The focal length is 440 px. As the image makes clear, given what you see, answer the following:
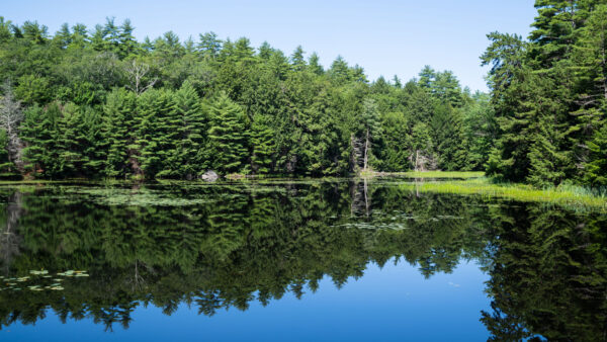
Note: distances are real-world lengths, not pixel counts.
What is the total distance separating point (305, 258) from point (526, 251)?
6936 mm

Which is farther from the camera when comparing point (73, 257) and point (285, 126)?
point (285, 126)

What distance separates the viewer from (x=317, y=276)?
11.1 metres

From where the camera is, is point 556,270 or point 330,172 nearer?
point 556,270

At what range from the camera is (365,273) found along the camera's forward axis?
38.2 ft

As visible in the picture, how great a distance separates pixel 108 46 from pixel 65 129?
3438 cm

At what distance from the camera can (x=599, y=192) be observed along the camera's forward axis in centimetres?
2595

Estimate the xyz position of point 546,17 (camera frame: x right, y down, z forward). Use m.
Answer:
(22.85, -14.39, 41.19)

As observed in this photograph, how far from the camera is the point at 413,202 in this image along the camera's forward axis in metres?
27.5

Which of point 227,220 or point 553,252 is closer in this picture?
point 553,252

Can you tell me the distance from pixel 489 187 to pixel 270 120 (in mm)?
33063

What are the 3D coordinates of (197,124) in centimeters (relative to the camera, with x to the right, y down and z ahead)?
(-1348, -587, 5594)

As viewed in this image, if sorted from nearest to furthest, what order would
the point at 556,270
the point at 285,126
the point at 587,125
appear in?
the point at 556,270, the point at 587,125, the point at 285,126

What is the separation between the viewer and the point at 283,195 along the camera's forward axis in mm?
31672

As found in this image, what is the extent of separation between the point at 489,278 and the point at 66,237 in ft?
44.4

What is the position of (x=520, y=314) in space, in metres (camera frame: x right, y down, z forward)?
(4.18, 2.76, 8.45)

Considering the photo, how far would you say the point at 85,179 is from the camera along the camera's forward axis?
48062 millimetres

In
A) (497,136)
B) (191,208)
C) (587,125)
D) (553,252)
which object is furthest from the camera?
(497,136)

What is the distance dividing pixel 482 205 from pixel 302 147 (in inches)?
1554

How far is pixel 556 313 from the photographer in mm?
8305

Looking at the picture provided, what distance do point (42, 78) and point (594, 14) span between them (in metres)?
55.7

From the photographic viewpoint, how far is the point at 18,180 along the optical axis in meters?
45.2

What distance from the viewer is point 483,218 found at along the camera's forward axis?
20781 mm
